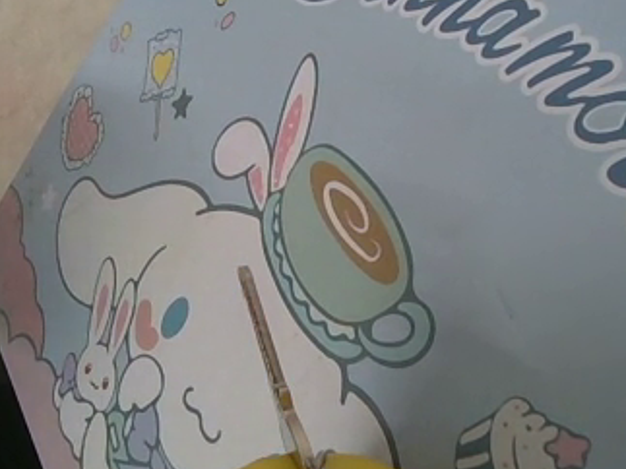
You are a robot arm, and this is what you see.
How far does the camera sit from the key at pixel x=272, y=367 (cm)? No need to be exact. It's 12 cm away.
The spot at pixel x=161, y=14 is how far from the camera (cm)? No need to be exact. 16 cm or so.
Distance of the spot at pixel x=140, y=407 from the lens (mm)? The spot at pixel x=140, y=407 sits about 135 mm away.
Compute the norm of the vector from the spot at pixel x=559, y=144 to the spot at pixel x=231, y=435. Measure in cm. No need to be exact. Straight line: 7 cm.
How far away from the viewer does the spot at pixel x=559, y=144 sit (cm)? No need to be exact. I'd say 9 cm.
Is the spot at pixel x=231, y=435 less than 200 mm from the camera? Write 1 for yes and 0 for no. 1
